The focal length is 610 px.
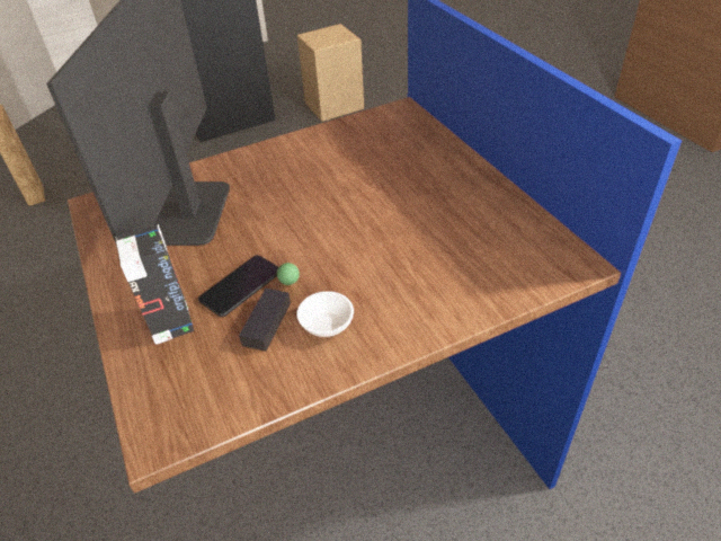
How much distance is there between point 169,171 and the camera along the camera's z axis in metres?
1.24

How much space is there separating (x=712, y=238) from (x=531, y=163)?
1549 mm

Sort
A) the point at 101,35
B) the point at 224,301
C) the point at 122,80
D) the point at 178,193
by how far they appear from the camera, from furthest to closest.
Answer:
the point at 178,193
the point at 224,301
the point at 122,80
the point at 101,35

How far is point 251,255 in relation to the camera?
123.4 centimetres

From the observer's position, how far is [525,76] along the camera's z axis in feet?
3.95

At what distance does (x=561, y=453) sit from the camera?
1.59 metres

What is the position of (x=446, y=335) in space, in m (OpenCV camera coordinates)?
(0.149, 0.113, 1.059)

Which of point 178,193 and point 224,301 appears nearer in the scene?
point 224,301

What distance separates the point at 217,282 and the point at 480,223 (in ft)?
1.80

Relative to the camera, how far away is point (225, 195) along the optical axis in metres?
1.37

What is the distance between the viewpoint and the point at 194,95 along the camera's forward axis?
139.6 cm

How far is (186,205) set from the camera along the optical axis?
129.5 cm

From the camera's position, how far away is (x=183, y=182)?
1251mm

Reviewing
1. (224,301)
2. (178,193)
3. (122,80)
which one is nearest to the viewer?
(122,80)

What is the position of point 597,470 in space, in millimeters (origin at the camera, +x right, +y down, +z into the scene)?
(677, 572, 1760)

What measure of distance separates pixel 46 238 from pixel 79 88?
2.02m

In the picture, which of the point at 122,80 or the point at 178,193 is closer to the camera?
the point at 122,80

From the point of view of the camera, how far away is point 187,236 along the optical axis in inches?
50.12

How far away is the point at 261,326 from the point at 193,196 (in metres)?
0.41

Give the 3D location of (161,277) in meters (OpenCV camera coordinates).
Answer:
(-0.327, 0.012, 0.986)

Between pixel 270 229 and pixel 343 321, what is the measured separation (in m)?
0.32

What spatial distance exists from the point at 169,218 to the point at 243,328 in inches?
16.05
